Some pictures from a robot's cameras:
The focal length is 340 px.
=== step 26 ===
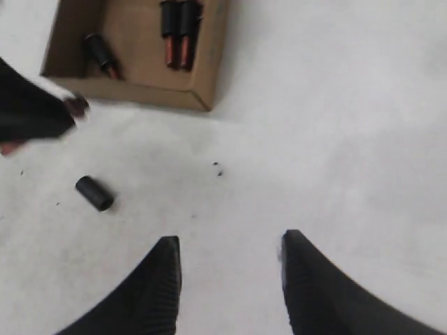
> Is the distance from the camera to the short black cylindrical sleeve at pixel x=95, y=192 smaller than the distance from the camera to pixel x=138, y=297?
nope
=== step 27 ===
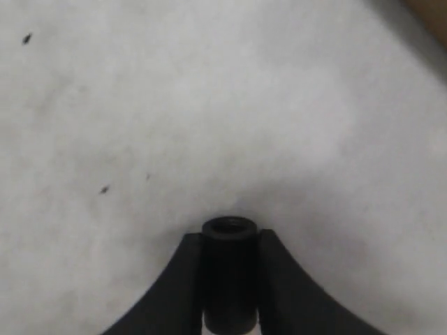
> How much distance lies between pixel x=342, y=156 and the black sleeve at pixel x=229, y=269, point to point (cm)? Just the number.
5.2
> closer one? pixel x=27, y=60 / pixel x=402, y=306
pixel x=27, y=60
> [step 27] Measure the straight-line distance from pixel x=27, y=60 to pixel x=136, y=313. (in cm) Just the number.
7.7
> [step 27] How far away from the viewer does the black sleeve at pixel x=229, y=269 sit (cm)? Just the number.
10.3
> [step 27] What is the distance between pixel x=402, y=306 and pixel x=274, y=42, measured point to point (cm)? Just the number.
10.9
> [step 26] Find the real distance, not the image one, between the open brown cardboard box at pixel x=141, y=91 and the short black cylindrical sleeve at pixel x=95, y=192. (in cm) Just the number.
10.6
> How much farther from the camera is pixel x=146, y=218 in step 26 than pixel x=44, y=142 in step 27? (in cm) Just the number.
20.6
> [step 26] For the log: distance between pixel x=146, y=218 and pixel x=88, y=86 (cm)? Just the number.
12.9
